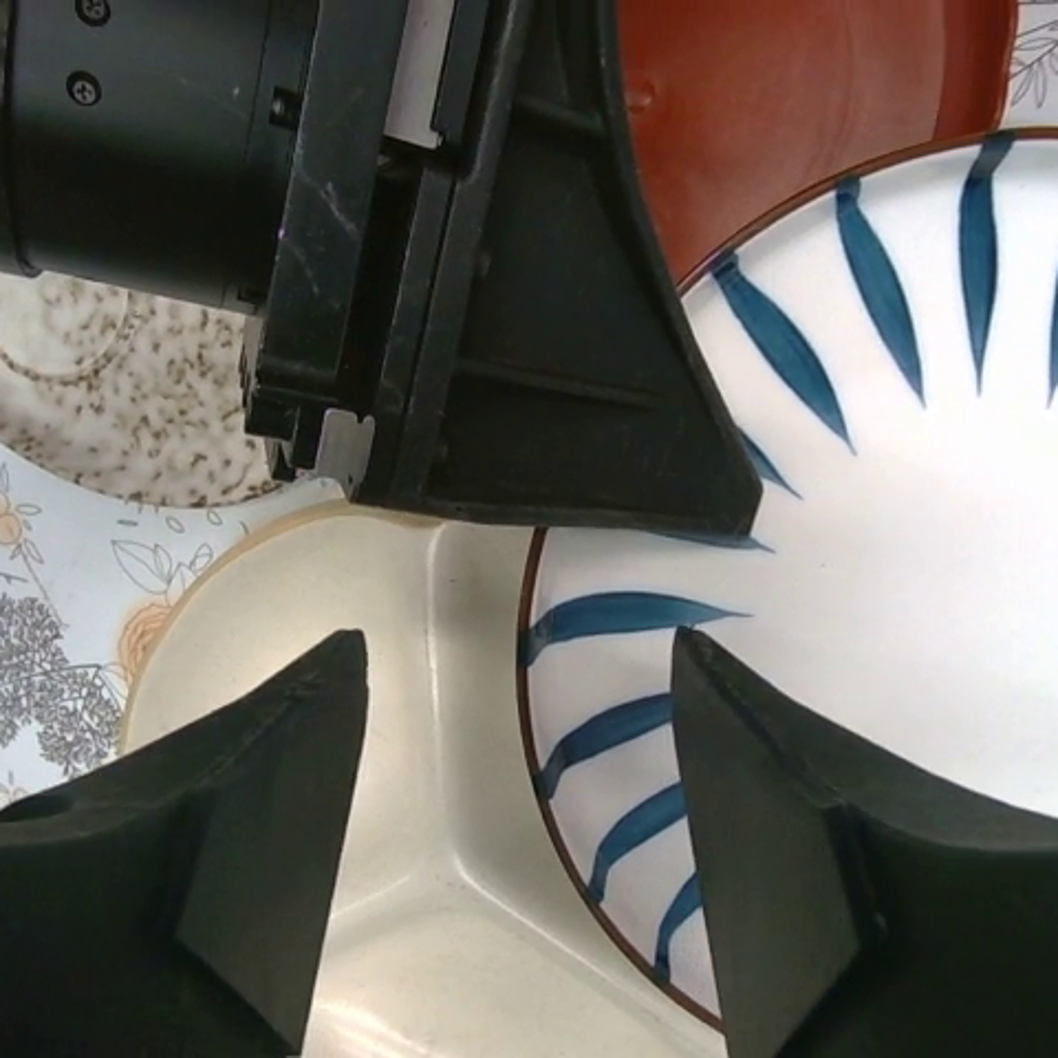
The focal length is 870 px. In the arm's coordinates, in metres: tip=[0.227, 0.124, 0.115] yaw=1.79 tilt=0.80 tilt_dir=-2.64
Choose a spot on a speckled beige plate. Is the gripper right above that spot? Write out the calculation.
Speckled beige plate: at (111, 384)
Going straight down, the gripper lands at: (552, 622)
Error right in the picture ≈ -0.166 m
Error up in the picture ≈ 0.055 m
Picture right, in the arm's axes = (cos(yaw), sin(yaw)) = (cos(1.79), sin(1.79)) = (-0.217, 0.976)
Picture up, in the arm's axes = (-sin(yaw), cos(yaw)) = (-0.976, -0.217)
Move = error right × picture right + error up × picture up = -0.166 × (-0.217, 0.976) + 0.055 × (-0.976, -0.217) = (-0.018, -0.174) m
Goal = tip + move = (0.227, 0.124) + (-0.018, -0.174) = (0.209, -0.050) m
Length of the move = √((-0.018)² + (-0.174)²) = 0.175 m
Lined up (within 0.02 m)? 0.175 ≥ 0.02, so no
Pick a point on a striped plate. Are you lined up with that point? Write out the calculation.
Striped plate: at (968, 351)
Going straight down, the gripper lands at: (552, 622)
Error right in the picture ≈ 0.079 m
Error up in the picture ≈ 0.053 m
Picture right, in the arm's axes = (cos(yaw), sin(yaw)) = (cos(1.79), sin(1.79)) = (-0.217, 0.976)
Picture up, in the arm's axes = (-sin(yaw), cos(yaw)) = (-0.976, -0.217)
Move = error right × picture right + error up × picture up = 0.079 × (-0.217, 0.976) + 0.053 × (-0.976, -0.217) = (-0.069, 0.066) m
Goal = tip + move = (0.227, 0.124) + (-0.069, 0.066) = (0.158, 0.190) m
Length of the move = √((-0.069)² + 0.066²) = 0.095 m
Lined up (within 0.02 m)? 0.095 ≥ 0.02, so no
